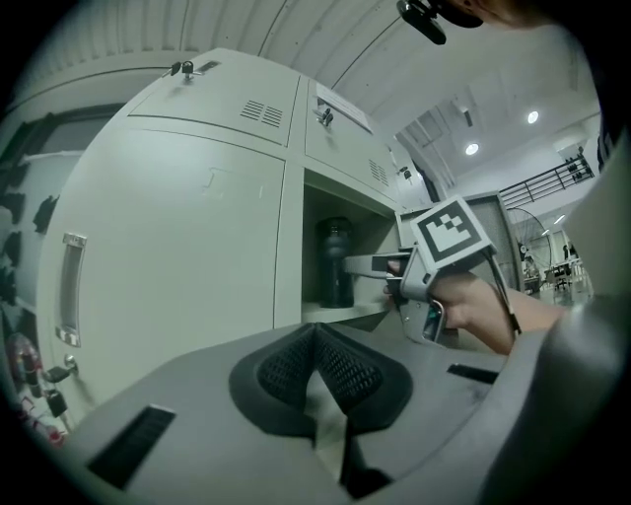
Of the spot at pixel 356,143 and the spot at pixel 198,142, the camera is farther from the spot at pixel 356,143.
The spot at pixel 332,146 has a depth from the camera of 26.2 centimeters.
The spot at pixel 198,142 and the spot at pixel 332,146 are 23.5 centimeters apart.
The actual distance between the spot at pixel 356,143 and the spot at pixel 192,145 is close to 35.2 centimeters.
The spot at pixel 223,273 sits 12.5 centimeters from the camera.
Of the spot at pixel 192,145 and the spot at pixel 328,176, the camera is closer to the spot at pixel 192,145.
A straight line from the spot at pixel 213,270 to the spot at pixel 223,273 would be 1.0 centimeters long.
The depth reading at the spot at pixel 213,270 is 12.1 centimeters.
